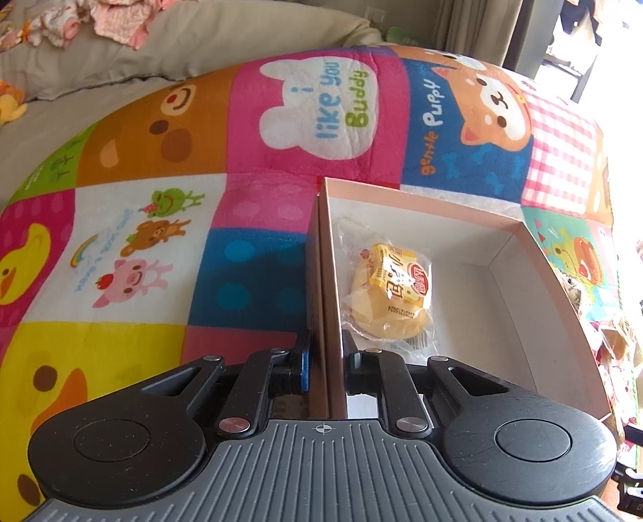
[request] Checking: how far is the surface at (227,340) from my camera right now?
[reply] roughly 17.8 centimeters
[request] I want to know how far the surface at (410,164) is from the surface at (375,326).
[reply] roughly 22.5 centimeters
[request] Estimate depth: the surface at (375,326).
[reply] roughly 18.0 centimeters
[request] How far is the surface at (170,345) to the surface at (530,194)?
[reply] roughly 47.4 centimeters
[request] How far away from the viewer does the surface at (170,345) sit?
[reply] roughly 16.8 centimeters
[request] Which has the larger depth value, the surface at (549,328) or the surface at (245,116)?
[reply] the surface at (245,116)
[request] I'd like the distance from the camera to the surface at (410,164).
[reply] roughly 32.7 centimeters
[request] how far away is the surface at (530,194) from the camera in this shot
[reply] roughly 36.2 centimeters
